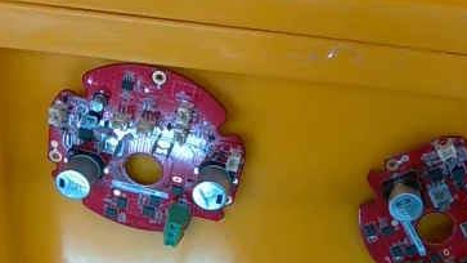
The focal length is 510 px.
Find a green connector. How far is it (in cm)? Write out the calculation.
Location: (178, 221)
Endpoints: (172, 245), (181, 202)
Size in pixels = √((181 - 172)² + (245 - 202)²) = 44 px
Actual size ≈ 2.1 cm
Distance from the camera = focal length · actual size / size in pixels = 510 · 2.1 / 44 = 24.3 cm
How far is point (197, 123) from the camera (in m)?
0.233
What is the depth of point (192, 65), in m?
0.171
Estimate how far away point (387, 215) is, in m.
0.258
